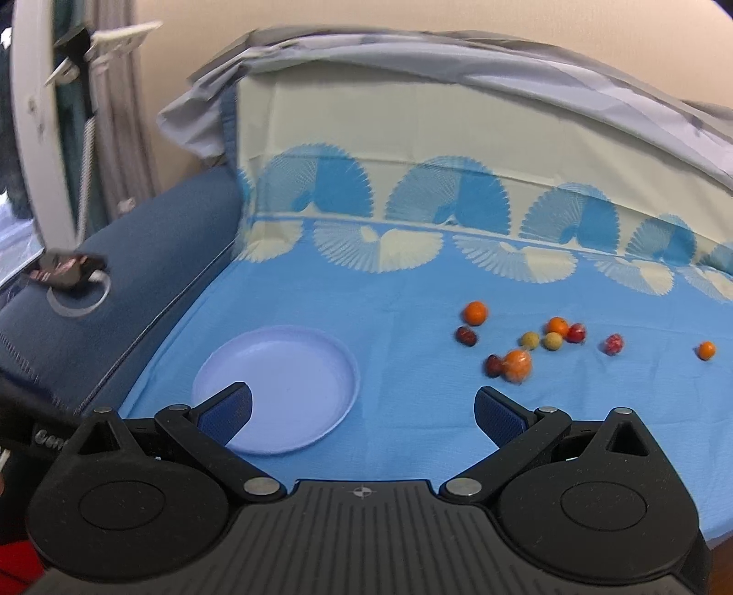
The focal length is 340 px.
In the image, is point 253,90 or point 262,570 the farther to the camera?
point 253,90

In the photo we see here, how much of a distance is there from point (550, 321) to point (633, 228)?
1.507 ft

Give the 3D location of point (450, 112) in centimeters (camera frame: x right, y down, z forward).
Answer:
(17.9, -40.1, 61.1)

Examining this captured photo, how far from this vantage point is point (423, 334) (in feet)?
1.59

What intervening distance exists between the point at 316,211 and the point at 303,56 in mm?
360

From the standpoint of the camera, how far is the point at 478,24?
0.59m

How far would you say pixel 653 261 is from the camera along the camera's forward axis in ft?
2.08

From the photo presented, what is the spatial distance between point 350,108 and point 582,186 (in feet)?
1.76

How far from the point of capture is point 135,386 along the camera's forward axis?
0.37m

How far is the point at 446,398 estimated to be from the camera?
0.39 meters

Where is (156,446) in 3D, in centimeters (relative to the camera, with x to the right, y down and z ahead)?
(-5.7, 3.8, 7.6)

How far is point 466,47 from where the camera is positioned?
1.810 ft

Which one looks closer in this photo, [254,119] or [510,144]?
[510,144]

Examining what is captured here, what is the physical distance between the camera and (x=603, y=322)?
0.47 meters

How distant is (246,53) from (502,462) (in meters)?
0.86

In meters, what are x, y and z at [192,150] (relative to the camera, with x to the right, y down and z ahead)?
(-0.423, -0.388, 0.709)

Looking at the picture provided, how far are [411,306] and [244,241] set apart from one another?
1.333ft

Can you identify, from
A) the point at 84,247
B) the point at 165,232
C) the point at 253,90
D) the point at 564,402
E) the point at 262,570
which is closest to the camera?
the point at 262,570

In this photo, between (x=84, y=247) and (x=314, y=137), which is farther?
(x=314, y=137)

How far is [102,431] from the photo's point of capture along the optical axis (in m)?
0.07

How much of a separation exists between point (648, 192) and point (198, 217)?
100.2cm

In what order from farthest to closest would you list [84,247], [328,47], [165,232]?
1. [328,47]
2. [165,232]
3. [84,247]

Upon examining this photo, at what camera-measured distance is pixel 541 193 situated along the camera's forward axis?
0.65 meters
